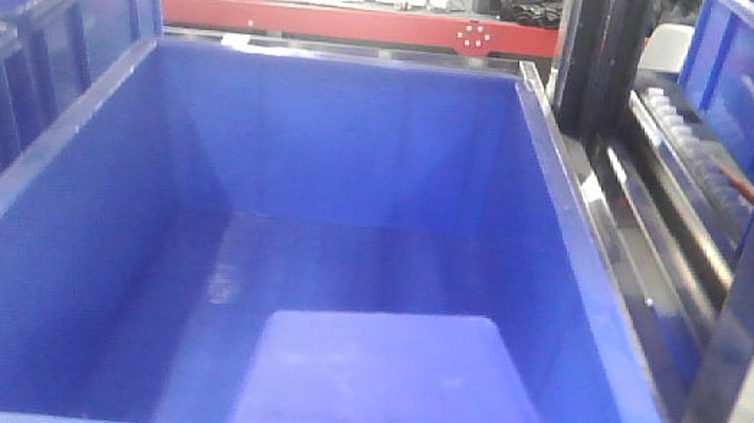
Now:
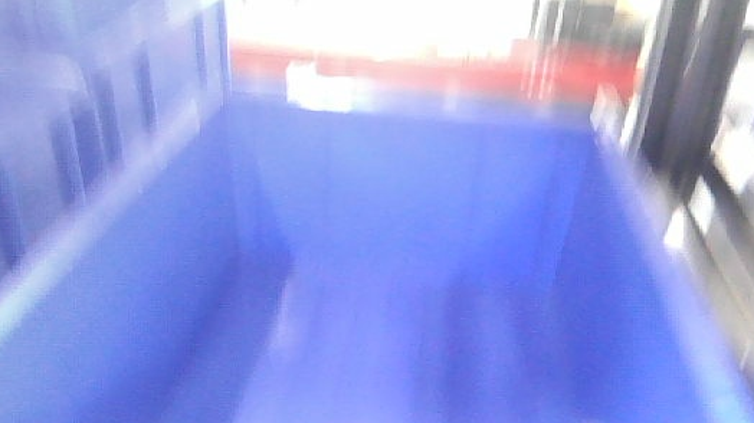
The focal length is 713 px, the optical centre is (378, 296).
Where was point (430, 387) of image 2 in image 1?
hidden
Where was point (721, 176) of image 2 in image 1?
[635, 133]
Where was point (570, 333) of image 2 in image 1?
[489, 274]
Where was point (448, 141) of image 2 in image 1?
[378, 93]
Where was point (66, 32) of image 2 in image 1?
out of view
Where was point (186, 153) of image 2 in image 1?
[122, 97]
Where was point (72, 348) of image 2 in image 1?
[18, 280]
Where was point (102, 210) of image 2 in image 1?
[43, 150]
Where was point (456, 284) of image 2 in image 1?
[387, 230]
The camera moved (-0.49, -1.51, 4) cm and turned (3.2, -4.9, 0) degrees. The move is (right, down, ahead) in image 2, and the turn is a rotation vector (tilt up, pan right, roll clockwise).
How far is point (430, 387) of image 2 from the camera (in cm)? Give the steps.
In image 1: hidden, so can't triangulate
Depth by eye ≈ 56.9 cm
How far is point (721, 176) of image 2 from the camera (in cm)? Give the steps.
In image 1: (635, 133)
Lens distortion: small
With the camera's turn undone = (635, 133) rotated by (-3.2, 4.9, 0) degrees = (703, 169)
Disparity in x = 703 - 721 = -18 px
Pixels from centre = 703 - 378 = 325 px
Depth = (focal length * move right - pixels from centre * move ahead) / disparity = (713 * (-0.49) - 325 * 4) / (-18) = (-349.37 - 1300) / (-18) = -1649.37 / (-18) = 91.6 cm
